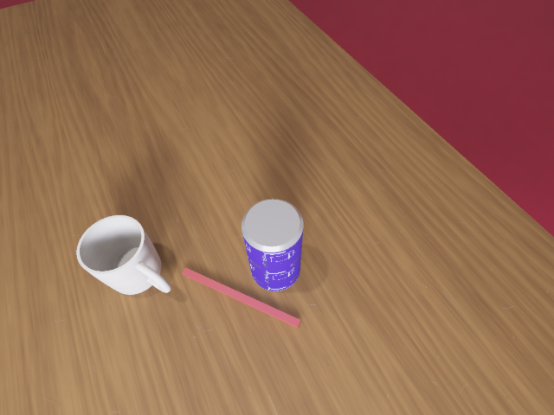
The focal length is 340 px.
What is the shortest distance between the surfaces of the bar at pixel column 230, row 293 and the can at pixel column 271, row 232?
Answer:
Approximately 0.018 m.
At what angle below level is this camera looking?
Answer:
Approximately 57°.
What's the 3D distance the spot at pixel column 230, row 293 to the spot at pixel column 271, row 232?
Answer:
Approximately 0.131 m.
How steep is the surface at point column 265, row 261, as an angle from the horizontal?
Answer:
Approximately 90°.
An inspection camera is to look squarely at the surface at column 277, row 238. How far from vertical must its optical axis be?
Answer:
Approximately 0°.
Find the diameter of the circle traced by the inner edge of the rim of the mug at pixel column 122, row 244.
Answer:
Approximately 0.071 m.
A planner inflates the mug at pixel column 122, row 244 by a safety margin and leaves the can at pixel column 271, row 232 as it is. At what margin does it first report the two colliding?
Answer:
Approximately 0.097 m.
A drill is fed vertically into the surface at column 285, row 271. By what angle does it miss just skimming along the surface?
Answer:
Approximately 0°.
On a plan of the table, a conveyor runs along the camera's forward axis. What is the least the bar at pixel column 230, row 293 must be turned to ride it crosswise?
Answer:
Approximately 25°.
